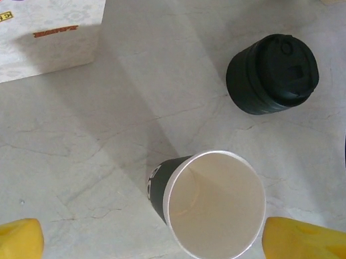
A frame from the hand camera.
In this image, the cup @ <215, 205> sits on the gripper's right.
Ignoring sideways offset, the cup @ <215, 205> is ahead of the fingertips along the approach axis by 145 mm.
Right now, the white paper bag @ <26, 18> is 159 mm from the gripper tips.
